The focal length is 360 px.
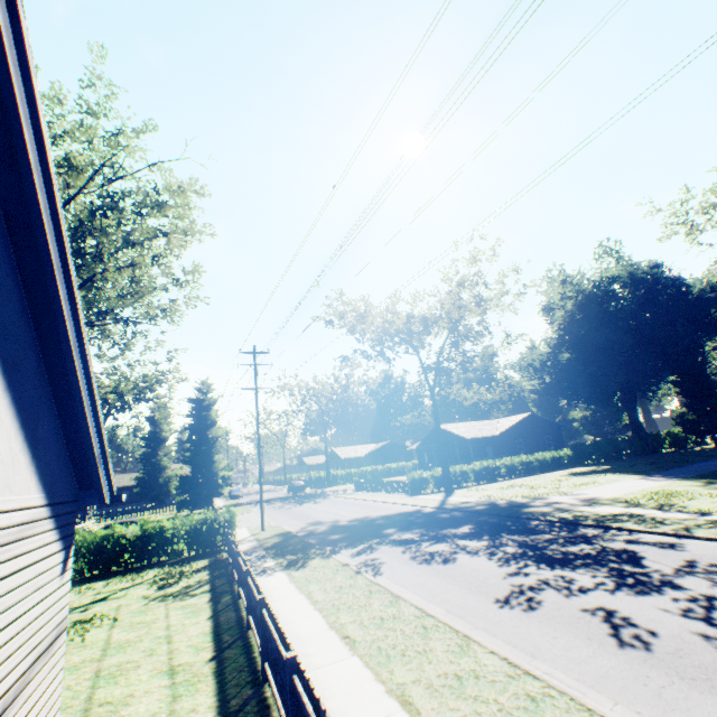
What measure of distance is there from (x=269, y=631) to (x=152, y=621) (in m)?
5.93

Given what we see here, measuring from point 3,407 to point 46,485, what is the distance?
1.62m

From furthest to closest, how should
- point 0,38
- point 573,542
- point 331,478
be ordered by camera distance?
point 331,478
point 573,542
point 0,38

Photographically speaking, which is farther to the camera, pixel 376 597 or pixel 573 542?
pixel 573 542

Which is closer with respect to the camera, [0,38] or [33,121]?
[0,38]

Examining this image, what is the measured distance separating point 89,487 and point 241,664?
437 cm

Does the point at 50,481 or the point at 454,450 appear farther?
the point at 454,450

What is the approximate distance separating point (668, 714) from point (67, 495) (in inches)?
341

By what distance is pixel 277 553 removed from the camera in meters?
15.1

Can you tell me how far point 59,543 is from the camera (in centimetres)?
523

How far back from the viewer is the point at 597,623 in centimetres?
664

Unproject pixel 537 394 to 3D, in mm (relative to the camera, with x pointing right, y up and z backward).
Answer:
(38504, -7846, -77250)

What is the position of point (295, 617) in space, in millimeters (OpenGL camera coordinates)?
(-1481, -6070, -8391)

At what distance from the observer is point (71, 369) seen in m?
4.71

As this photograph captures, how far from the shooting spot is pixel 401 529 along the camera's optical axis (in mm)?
17438

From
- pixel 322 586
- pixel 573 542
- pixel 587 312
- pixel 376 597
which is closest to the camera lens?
pixel 376 597

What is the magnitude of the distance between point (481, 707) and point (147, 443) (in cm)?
7447

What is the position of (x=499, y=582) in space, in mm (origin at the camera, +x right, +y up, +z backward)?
(3625, -5762, -9242)

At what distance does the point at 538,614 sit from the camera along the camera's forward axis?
728 cm

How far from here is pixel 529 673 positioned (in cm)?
529

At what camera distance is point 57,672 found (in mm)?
5133

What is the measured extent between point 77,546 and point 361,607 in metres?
14.9

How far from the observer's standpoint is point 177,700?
5930 millimetres
